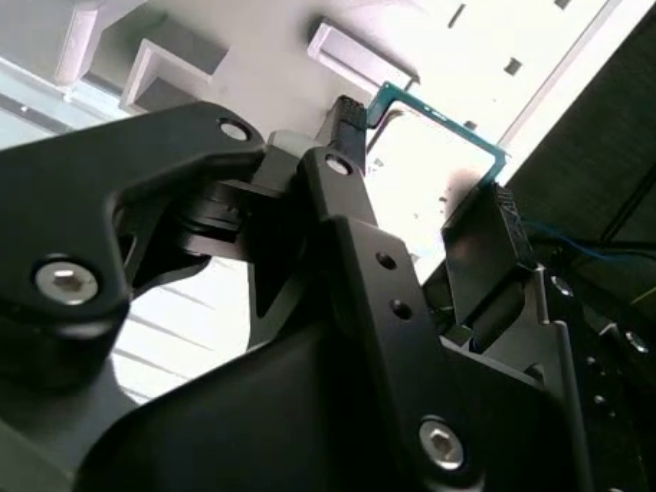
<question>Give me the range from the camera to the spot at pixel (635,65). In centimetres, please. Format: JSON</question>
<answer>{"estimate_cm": 109.8}</answer>
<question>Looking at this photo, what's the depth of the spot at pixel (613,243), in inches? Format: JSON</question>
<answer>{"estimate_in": 47.1}</answer>
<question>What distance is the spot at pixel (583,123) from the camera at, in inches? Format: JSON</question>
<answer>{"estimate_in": 46.0}</answer>
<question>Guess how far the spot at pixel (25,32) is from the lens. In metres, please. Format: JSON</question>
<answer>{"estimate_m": 0.165}</answer>
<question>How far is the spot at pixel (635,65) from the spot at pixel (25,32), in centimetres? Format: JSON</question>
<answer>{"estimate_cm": 119.8}</answer>
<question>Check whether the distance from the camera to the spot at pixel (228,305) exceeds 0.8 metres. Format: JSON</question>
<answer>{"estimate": false}</answer>
